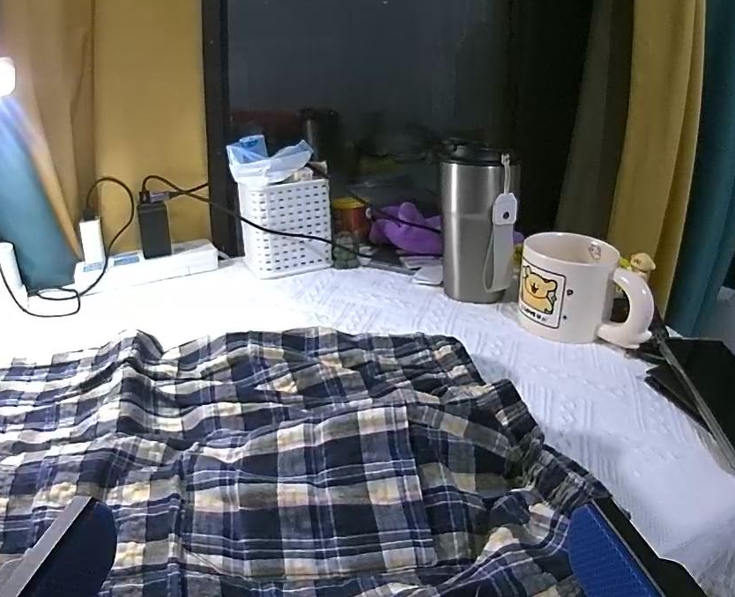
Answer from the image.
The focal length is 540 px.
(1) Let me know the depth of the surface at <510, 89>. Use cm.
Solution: 84.3 centimetres
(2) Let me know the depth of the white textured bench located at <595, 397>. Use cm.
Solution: 40.6 centimetres
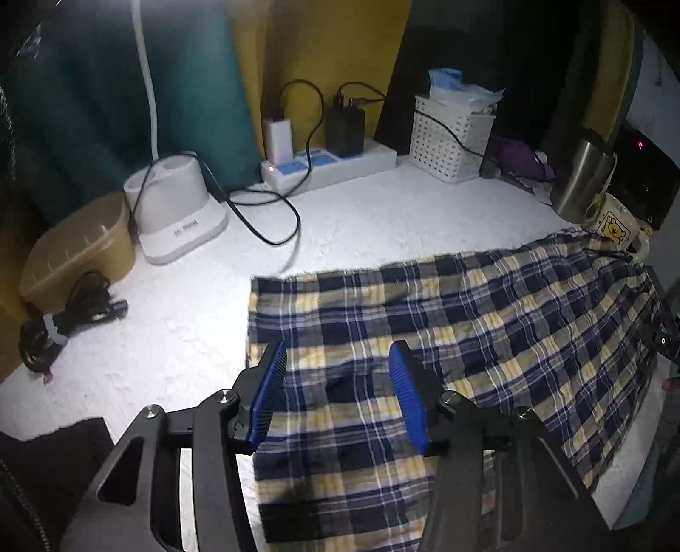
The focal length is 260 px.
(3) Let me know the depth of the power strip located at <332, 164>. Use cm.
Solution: 30.9 centimetres
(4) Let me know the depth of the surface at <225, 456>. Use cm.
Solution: 5.1 centimetres
